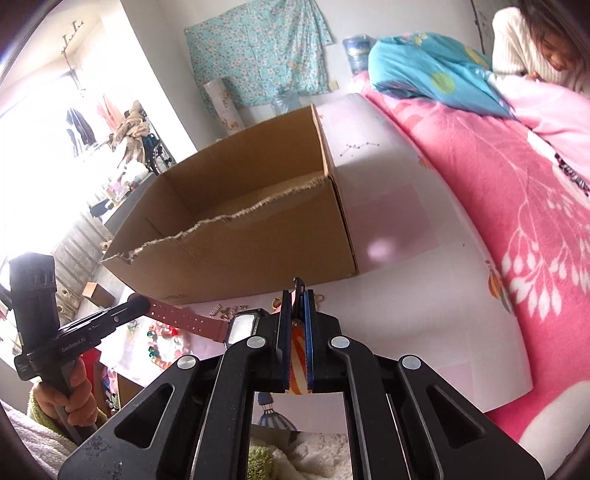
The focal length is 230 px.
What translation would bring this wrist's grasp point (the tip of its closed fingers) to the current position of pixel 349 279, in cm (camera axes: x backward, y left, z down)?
(-4.8, -3.7, -0.7)

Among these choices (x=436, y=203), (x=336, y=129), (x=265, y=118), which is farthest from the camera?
(x=265, y=118)

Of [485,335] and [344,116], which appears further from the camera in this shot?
[344,116]

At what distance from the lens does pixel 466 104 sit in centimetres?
25.5

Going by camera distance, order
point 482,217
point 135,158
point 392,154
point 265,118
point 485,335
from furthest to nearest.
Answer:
point 265,118
point 135,158
point 392,154
point 482,217
point 485,335

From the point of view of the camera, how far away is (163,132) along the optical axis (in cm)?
155.6

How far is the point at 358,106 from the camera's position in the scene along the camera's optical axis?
1.409 feet

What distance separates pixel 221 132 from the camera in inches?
76.68

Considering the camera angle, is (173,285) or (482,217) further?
(173,285)

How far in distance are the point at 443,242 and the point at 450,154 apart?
0.12m

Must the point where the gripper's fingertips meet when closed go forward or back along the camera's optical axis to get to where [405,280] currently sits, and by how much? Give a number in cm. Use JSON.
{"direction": "forward", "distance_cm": 2.7}

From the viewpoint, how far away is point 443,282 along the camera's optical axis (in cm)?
14.2

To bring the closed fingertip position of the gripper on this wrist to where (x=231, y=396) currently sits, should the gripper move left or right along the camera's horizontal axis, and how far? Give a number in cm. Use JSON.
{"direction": "left", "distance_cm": 2.1}

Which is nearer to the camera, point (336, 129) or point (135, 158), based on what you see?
point (336, 129)

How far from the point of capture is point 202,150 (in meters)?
0.30

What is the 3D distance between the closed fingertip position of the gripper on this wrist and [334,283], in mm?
59

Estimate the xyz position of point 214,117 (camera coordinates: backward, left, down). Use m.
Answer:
(-1.881, 0.858, -1.240)

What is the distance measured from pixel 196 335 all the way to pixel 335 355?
6.96 inches

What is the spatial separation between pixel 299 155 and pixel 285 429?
1.020 ft

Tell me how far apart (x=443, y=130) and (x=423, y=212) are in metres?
0.14

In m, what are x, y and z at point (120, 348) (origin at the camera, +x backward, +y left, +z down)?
(-0.216, 0.253, 0.147)

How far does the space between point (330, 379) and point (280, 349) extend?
23mm

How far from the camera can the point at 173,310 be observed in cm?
15.8

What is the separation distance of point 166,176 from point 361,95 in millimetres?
519

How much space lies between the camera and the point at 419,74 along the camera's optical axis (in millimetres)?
272

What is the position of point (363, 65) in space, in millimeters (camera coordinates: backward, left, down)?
(-1399, -516, -1456)

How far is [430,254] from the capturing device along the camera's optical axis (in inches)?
6.41
